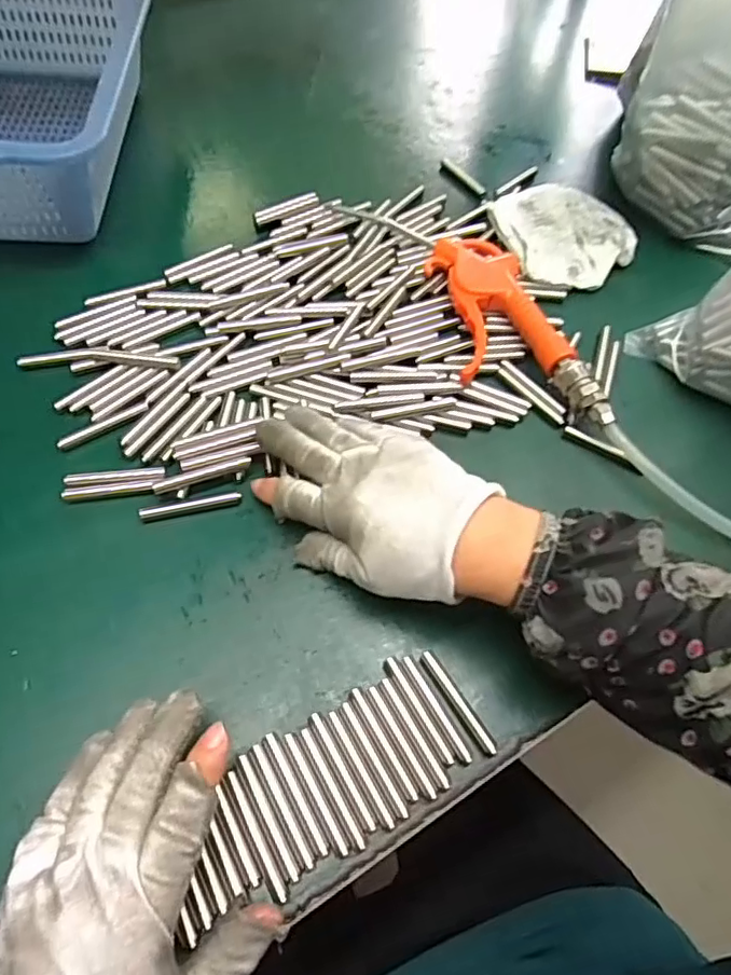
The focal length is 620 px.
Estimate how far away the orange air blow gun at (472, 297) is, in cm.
45.0
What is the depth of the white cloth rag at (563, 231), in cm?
50.5
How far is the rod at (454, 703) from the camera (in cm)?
31.7
